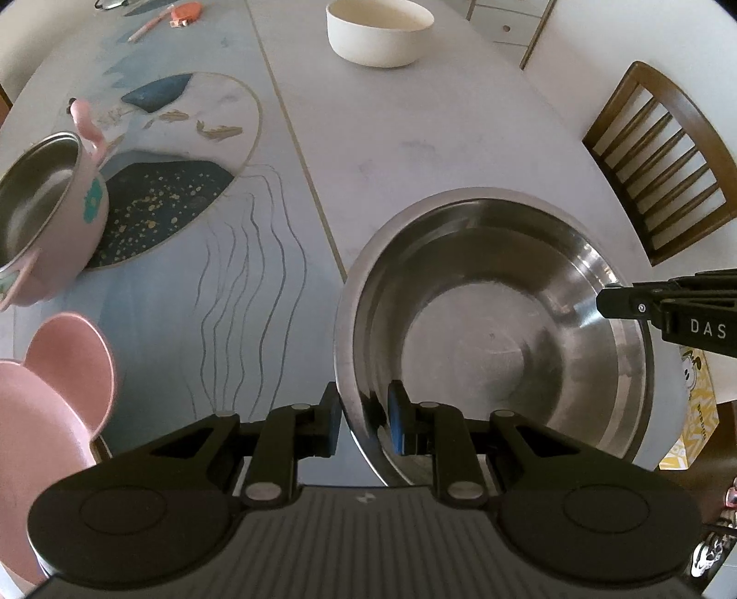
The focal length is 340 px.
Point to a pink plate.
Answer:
(55, 382)

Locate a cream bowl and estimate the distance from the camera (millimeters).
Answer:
[379,32], 247 millimeters

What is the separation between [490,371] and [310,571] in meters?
0.18

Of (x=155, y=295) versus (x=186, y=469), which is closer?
(x=186, y=469)

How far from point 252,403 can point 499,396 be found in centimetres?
14.7

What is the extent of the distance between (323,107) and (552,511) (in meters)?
0.32

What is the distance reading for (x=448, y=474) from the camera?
6.4cm

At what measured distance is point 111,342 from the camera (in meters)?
0.19

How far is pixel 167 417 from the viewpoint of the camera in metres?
0.18

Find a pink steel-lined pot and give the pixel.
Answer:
(44, 221)

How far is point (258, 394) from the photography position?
0.640ft

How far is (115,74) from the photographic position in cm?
29.1

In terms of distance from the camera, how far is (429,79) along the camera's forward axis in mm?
304

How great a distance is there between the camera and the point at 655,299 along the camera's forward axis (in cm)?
13.2

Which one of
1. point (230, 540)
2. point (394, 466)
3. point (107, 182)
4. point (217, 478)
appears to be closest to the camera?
point (230, 540)

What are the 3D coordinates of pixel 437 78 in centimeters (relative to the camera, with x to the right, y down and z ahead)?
(7.8, -24.7, 30.7)

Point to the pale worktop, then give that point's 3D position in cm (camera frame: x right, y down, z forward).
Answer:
(414,152), at (4.1, -12.9, 26.5)

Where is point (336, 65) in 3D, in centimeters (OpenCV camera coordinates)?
(-3.1, -25.7, 30.0)

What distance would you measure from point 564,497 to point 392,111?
0.32 metres

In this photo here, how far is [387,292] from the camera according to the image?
175 millimetres

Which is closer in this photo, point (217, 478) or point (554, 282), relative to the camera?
point (217, 478)
